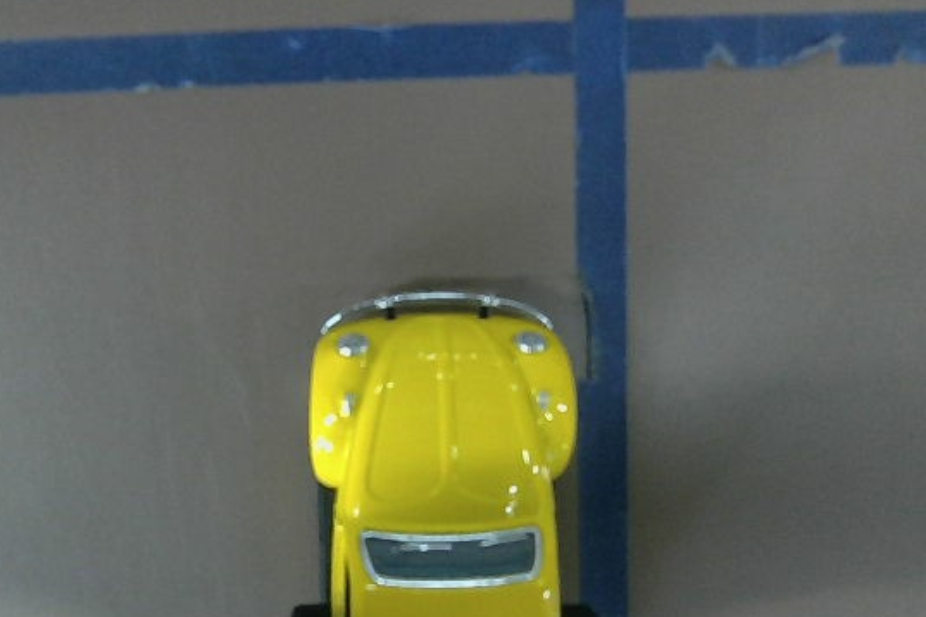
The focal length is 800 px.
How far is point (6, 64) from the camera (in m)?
0.150
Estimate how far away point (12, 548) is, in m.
0.164
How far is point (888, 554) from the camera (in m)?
0.170
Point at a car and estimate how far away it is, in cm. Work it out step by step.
Location: (445, 390)
Edges: (330, 534), (557, 534)
Size in the image = 557 - 330 = 227 px
True size ≈ 3.7 cm
Depth = focal length × true size / size in the image = 800 × 3.7 / 227 = 13.0 cm
